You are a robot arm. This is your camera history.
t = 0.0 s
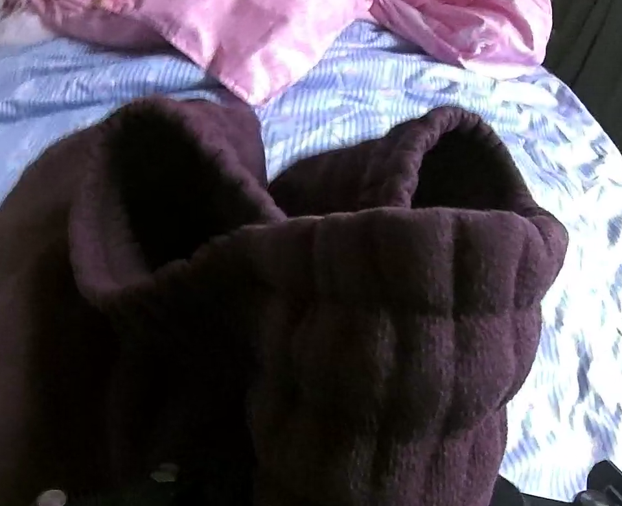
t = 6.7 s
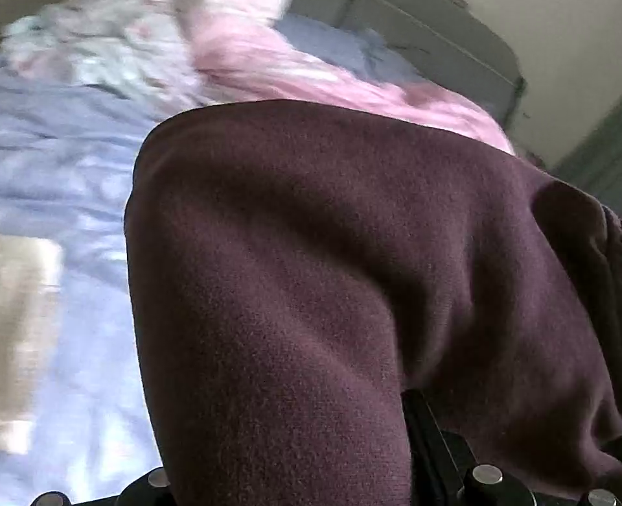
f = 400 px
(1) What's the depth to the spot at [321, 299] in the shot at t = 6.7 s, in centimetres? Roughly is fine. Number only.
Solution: 9
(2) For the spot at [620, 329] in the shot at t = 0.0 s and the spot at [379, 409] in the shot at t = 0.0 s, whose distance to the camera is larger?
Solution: spot at [620, 329] in the shot at t = 0.0 s
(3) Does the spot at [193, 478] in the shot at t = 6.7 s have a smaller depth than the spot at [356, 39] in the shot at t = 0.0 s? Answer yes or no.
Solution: Yes
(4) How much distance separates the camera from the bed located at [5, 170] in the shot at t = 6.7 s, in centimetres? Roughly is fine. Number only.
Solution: 42
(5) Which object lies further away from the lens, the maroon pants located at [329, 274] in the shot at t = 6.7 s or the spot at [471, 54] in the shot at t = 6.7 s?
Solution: spot at [471, 54] in the shot at t = 6.7 s
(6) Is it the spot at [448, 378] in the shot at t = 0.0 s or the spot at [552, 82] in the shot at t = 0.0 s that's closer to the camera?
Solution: spot at [448, 378] in the shot at t = 0.0 s
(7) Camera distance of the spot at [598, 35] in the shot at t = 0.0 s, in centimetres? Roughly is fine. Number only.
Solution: 119
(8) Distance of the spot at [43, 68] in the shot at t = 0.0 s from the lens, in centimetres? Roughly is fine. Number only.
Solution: 36
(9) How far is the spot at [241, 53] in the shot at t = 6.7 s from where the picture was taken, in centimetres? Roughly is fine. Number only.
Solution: 75
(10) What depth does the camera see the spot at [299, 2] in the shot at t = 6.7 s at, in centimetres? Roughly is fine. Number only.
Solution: 138
